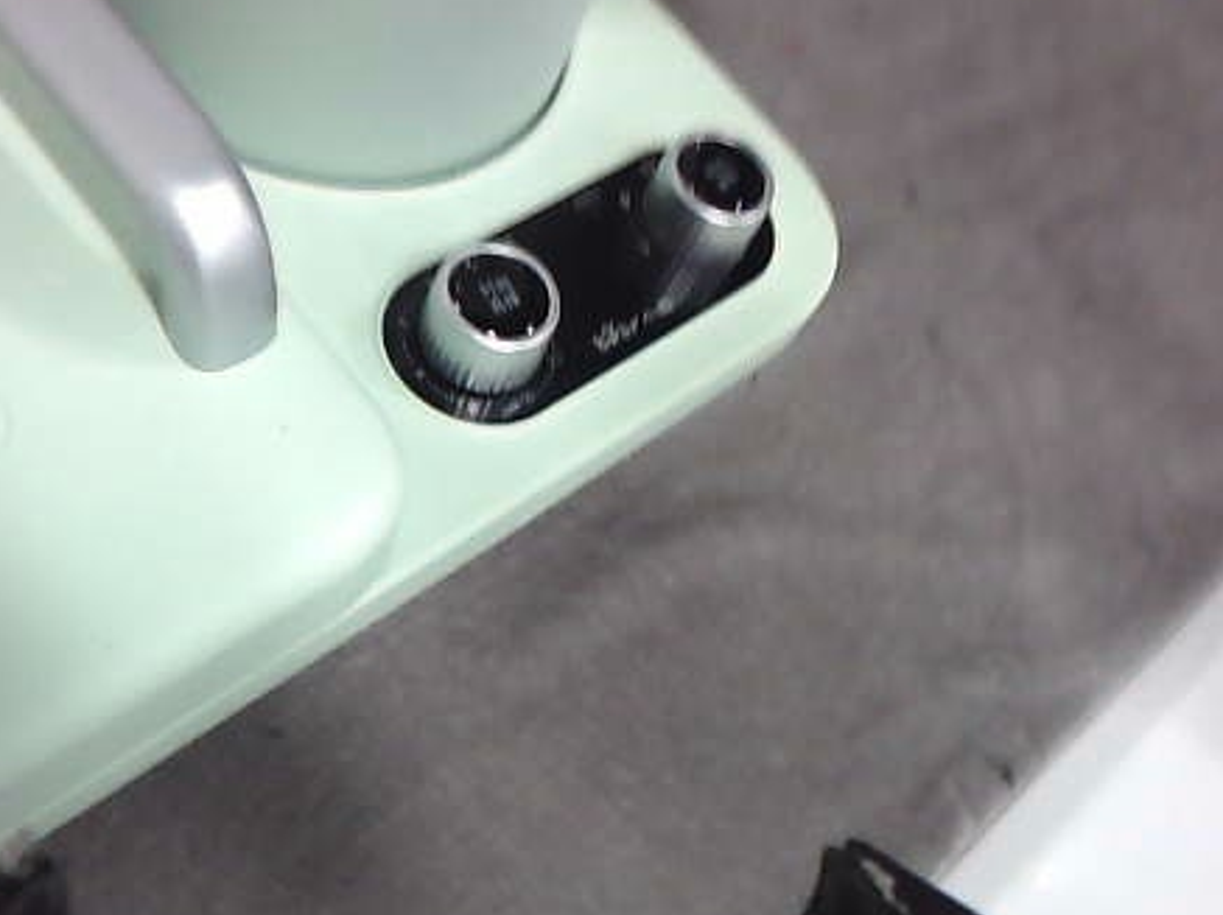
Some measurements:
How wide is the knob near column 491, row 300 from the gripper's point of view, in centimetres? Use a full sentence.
The knob near column 491, row 300 is approximately 3.3cm in width.
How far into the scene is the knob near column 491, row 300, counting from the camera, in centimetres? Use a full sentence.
In camera coordinates, the knob near column 491, row 300 has a depth of 31.5cm.
